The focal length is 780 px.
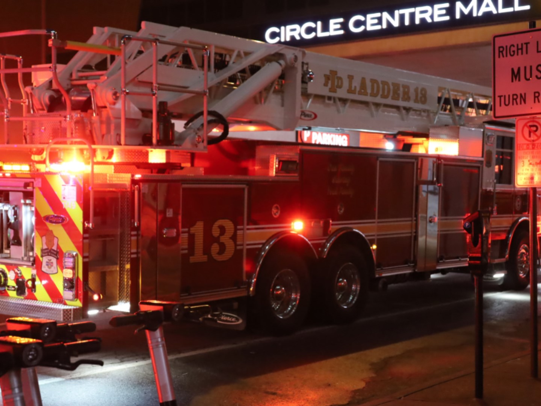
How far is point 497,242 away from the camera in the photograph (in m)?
12.7

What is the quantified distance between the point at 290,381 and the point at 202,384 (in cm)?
82

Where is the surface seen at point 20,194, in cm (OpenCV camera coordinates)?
(-245, -9, 763)

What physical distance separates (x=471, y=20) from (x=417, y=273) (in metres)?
8.81

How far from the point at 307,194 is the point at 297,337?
1.70m

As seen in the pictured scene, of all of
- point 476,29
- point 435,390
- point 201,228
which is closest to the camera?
point 435,390

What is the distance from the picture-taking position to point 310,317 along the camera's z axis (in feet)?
32.6

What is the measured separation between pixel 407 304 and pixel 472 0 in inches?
344

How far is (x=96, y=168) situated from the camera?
28.3 feet

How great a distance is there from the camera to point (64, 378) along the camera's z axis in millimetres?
7117

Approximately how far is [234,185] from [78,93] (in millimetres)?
1945

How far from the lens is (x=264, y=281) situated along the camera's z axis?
8680 mm

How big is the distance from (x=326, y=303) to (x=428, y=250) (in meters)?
2.28

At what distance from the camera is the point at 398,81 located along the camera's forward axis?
11.8 m

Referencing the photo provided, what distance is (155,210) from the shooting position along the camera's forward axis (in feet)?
24.2

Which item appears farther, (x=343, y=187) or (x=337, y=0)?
(x=337, y=0)

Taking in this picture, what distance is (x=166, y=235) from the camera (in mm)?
7496

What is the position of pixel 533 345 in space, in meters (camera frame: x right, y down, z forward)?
(2.35, 1.27, 6.93)

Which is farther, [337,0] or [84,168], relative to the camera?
[337,0]

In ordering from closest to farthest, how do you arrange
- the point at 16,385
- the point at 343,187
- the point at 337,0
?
the point at 16,385
the point at 343,187
the point at 337,0

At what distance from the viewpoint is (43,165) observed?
8945 mm

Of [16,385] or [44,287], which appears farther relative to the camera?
[44,287]

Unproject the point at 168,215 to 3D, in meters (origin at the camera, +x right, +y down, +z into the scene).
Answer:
(-0.99, 0.12, 7.51)
